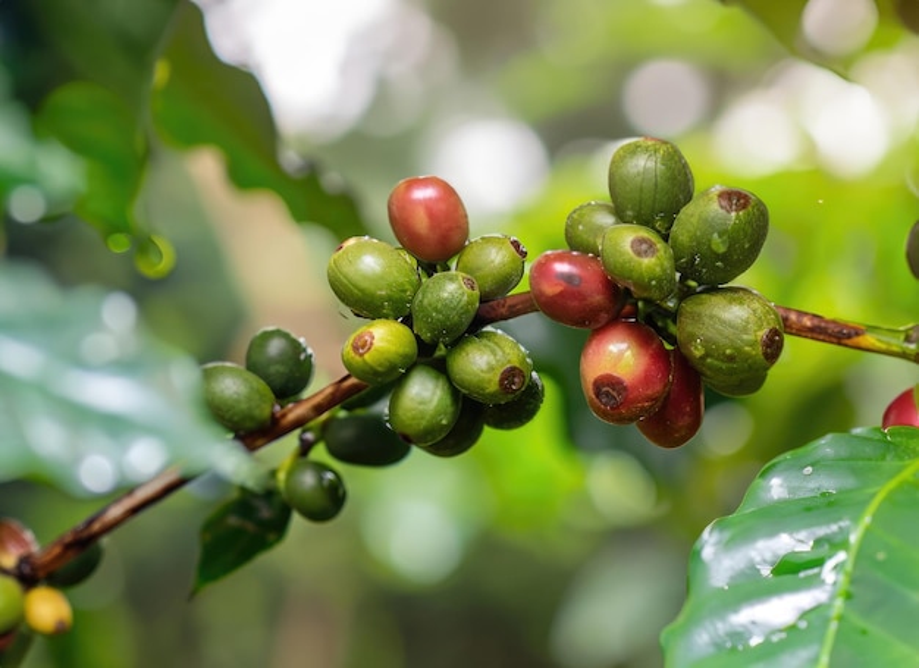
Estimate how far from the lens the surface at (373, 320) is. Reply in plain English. 8.7 inches, roughly.
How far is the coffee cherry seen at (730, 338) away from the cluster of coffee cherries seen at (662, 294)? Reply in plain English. ~0.5 inches
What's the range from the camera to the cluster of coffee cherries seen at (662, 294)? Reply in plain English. Estimated at 8.4 inches.
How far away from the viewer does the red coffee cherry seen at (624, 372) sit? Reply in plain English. I'd say 8.3 inches.
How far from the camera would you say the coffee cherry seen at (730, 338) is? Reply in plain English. The depth is 8.2 inches.
